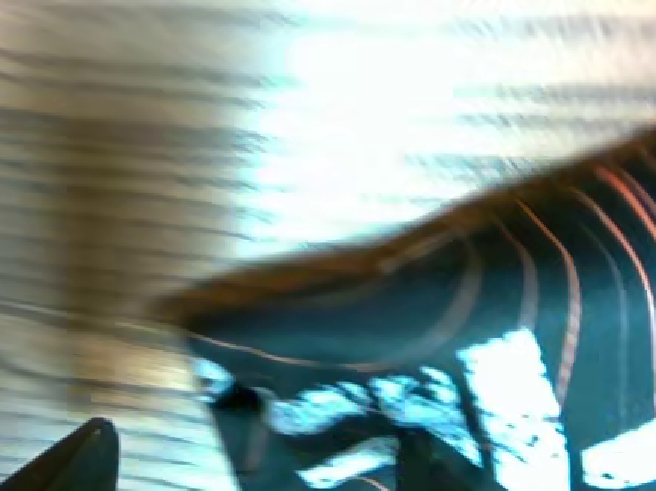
Input: Can you tell me the distance from the gripper's fingers to the fabric at <550, 318>? (Unit: centimeters)
Output: 7
